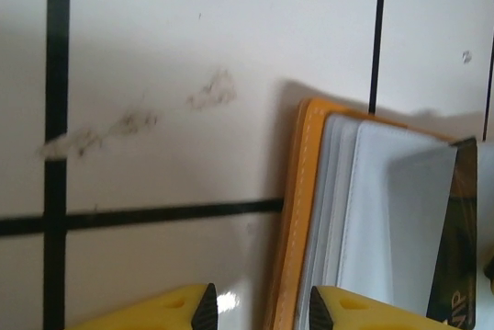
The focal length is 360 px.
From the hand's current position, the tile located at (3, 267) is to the left.
